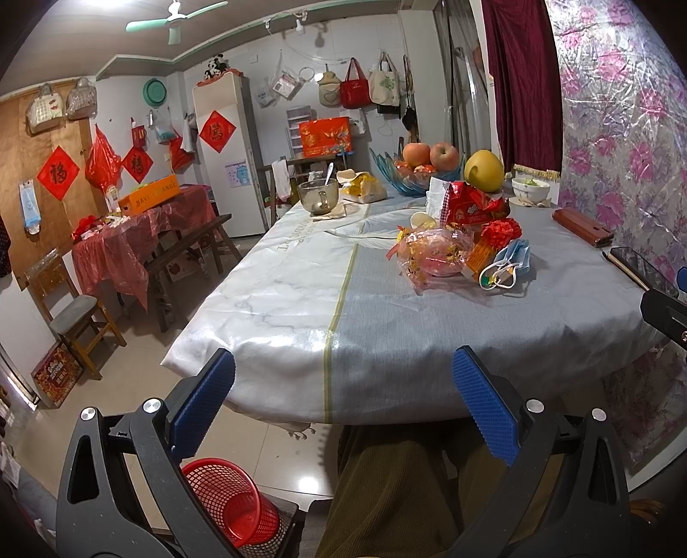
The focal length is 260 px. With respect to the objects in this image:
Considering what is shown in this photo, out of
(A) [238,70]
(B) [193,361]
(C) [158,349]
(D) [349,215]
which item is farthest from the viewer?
(A) [238,70]

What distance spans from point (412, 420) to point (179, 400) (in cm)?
23.5

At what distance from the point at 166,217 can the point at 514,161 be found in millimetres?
1965

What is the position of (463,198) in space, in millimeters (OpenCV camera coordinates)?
(161, -105, 323)

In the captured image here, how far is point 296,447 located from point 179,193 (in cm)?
164.6

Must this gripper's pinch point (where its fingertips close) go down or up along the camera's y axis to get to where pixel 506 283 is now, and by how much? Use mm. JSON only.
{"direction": "up", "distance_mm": 25}

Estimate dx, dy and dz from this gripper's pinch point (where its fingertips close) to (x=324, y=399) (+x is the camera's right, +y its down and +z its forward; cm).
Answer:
(-1.9, 8.7, 10.8)

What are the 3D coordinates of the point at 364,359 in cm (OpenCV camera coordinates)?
(1.9, 7.9, 23.8)

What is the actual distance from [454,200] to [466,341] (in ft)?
0.63

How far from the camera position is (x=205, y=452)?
2.481 ft

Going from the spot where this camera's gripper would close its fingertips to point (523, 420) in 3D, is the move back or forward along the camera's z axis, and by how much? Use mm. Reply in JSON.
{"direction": "back", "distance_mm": 74}

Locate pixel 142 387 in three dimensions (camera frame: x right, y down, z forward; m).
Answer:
(-1.098, 0.610, 1.029)

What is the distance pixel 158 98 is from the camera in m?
1.86

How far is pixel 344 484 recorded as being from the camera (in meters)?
0.22

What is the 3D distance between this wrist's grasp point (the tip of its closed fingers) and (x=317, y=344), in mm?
132

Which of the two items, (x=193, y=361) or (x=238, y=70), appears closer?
(x=193, y=361)

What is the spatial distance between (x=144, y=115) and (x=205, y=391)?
312.6 cm

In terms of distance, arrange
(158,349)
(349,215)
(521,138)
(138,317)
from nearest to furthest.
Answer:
(349,215), (521,138), (158,349), (138,317)

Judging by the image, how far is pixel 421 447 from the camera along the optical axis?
233mm

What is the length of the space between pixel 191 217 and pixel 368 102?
5.948ft

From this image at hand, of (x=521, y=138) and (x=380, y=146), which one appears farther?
(x=380, y=146)

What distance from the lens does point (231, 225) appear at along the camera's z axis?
8.741 feet

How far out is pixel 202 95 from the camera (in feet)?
6.17

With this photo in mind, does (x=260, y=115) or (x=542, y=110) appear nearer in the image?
(x=542, y=110)

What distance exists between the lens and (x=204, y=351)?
26.4 cm

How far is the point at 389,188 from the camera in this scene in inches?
31.80

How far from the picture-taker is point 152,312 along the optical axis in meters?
1.66
